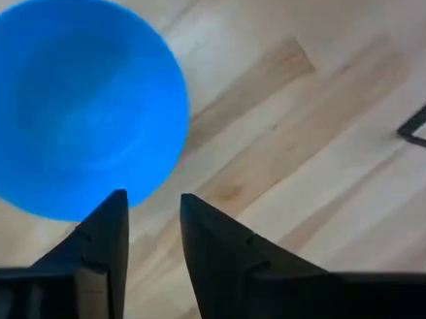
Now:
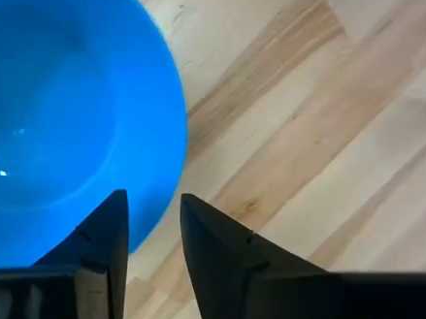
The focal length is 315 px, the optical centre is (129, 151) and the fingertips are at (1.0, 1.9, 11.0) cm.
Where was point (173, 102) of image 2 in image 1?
[179, 111]
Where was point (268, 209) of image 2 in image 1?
[250, 195]
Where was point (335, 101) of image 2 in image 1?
[306, 119]
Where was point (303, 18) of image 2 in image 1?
[283, 58]
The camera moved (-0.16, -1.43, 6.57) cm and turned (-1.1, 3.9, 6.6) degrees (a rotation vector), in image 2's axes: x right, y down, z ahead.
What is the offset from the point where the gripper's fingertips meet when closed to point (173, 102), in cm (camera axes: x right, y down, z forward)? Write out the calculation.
In image 1: (179, 111)
Lens distortion: small
Corrected for the turn = (179, 111) rotated by (1.1, -3.9, -6.6) degrees = (152, 101)
Parallax in x = 152 - 173 = -21 px
Pixels from centre = 152 - 129 = 23 px
Depth = (focal length * move right - pixels from centre * move ahead) / parallax = (315 * (-0.16) - 23 * 6.57) / (-21) = (-50.4 - 151.11) / (-21) = -201.51 / (-21) = 9.6 cm
Right of the camera = (x - centre x) * depth / focal length = (173 - 129) * 9.6 / 315 = 1.3 cm
Down from the camera = (y - centre y) * depth / focal length = (102 - 151) * 9.6 / 315 = -1.5 cm
From the fingertips = (right, down, depth) - fingertips = (1.3, -1.5, 9.6) - (1.0, 1.9, 11.0) = (0.3, -3.4, -1.4) cm
Between the fingers? no
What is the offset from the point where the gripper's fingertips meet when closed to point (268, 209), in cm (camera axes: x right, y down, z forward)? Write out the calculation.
In image 1: (250, 195)
Lens distortion: small
Corrected for the turn = (250, 195) rotated by (1.1, -3.9, -6.6) degrees = (230, 175)
Parallax in x = 230 - 268 = -38 px
Pixels from centre = 230 - 129 = 101 px
Depth = (focal length * move right - pixels from centre * move ahead) / parallax = (315 * (-0.16) - 101 * 6.57) / (-38) = (-50.4 - 663.57) / (-38) = -713.97 / (-38) = 18.8 cm
Right of the camera = (x - centre x) * depth / focal length = (268 - 129) * 18.8 / 315 = 8.3 cm
Down from the camera = (y - centre y) * depth / focal length = (209 - 151) * 18.8 / 315 = 3.5 cm
From the fingertips = (right, down, depth) - fingertips = (8.3, 3.5, 18.8) - (1.0, 1.9, 11.0) = (7.3, 1.6, 7.8) cm
Between the fingers? no
